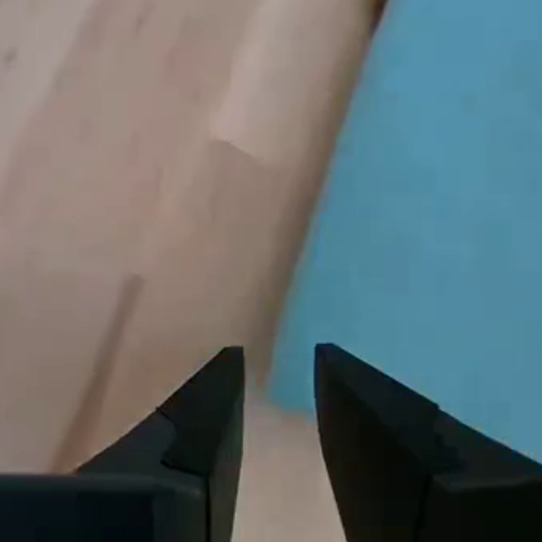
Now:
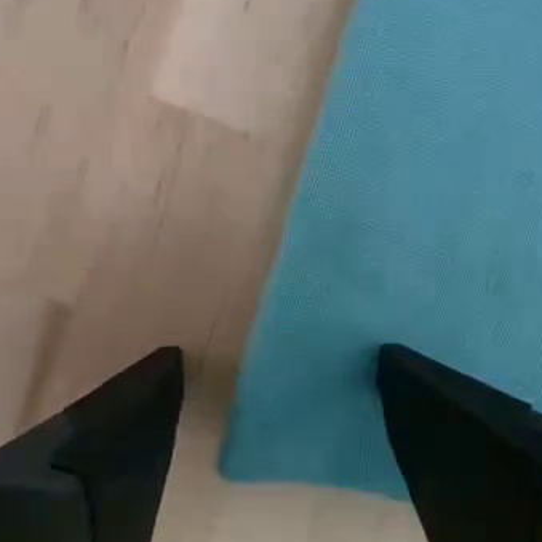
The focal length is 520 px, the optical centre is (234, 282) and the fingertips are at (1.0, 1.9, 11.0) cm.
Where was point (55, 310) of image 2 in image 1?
[132, 280]
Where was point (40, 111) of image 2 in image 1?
[133, 138]
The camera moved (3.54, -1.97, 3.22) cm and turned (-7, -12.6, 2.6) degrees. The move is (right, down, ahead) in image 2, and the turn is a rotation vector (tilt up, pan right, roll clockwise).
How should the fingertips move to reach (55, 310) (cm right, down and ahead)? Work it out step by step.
Match in image 1: (132, 280)
Lens distortion: small
Corrected for the turn = (132, 280) rotated by (7, 12.6, -2.6) degrees = (246, 219)
Parallax in x = 246 - 55 = 191 px
Pixels from centre = 246 - 234 = 12 px
Depth = (focal length * move right - pixels from centre * move ahead) / parallax = (520 * 3.54 - 12 * 3.22) / 191 = (1840.8 - 38.64) / 191 = 1802.16 / 191 = 9.4 cm
Right of the camera = (x - centre x) * depth / focal length = (55 - 234) * 9.4 / 520 = -3.2 cm
Down from the camera = (y - centre y) * depth / focal length = (310 - 282) * 9.4 / 520 = 0.5 cm
Offset = (right, down, depth) - fingertips = (-3.2, 0.5, 9.4) - (1.0, 1.9, 11.0) = (-4.2, -1.4, -1.6) cm
Would closing now pinch that exact spot? no
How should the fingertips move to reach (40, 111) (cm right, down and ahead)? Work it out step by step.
Match in image 1: (133, 138)
Lens distortion: small
Corrected for the turn = (133, 138) rotated by (7, 12.6, -2.6) degrees = (239, 73)
Parallax in x = 239 - 40 = 199 px
Pixels from centre = 239 - 234 = 5 px
Depth = (focal length * move right - pixels from centre * move ahead) / parallax = (520 * 3.54 - 5 * 3.22) / 199 = (1840.8 - 16.1) / 199 = 1824.7 / 199 = 9.2 cm
Right of the camera = (x - centre x) * depth / focal length = (40 - 234) * 9.2 / 520 = -3.4 cm
Down from the camera = (y - centre y) * depth / focal length = (111 - 282) * 9.2 / 520 = -3.0 cm
Offset = (right, down, depth) - fingertips = (-3.4, -3.0, 9.2) - (1.0, 1.9, 11.0) = (-4.4, -4.9, -1.8) cm
Would closing now pinch that exact spot? no
